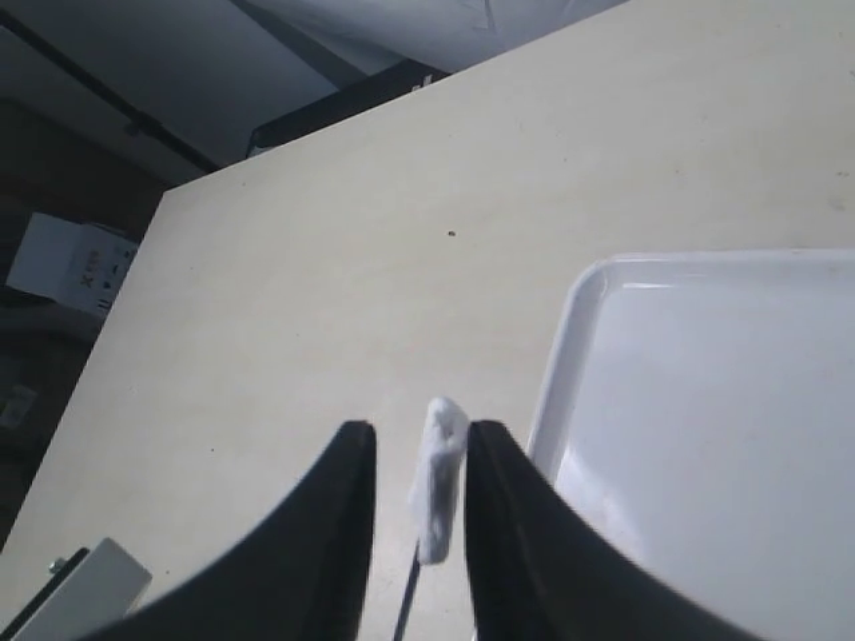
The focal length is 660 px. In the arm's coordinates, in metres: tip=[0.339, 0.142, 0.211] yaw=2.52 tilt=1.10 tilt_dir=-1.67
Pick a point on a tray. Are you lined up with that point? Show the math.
Tray: at (692, 433)
Where the gripper would land if lowered straight down: (811, 588)
Gap right in the image ≈ -0.035 m
Gap up in the image ≈ 0.072 m
Image right, in the arm's axes = (cos(yaw), sin(yaw)) = (cos(2.52), sin(2.52)) = (-0.813, 0.582)
Image up, in the arm's axes = (-sin(yaw), cos(yaw)) = (-0.582, -0.813)
Move = gap right × image right + gap up × image up = -0.035 × (-0.813, 0.582) + 0.072 × (-0.582, -0.813) = (-0.013, -0.079) m
Goal = tip + move = (0.339, 0.142) + (-0.013, -0.079) = (0.326, 0.063) m
Length of the move = √((-0.013)² + (-0.079)²) = 0.080 m
Lined up (within 0.02 m)? 0.080 ≥ 0.02, so no
